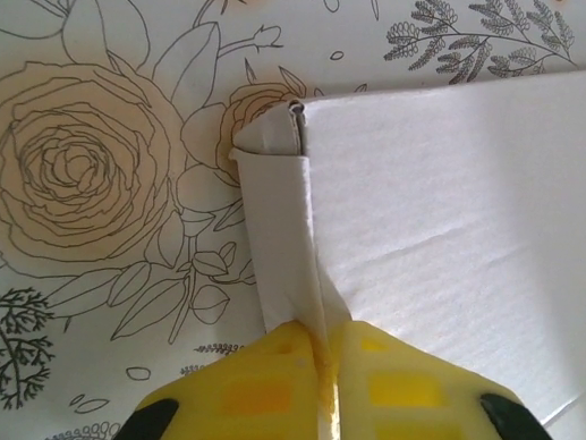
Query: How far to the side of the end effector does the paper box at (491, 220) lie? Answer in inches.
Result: 1.8 in right
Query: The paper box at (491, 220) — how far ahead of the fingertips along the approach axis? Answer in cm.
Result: 3.5 cm
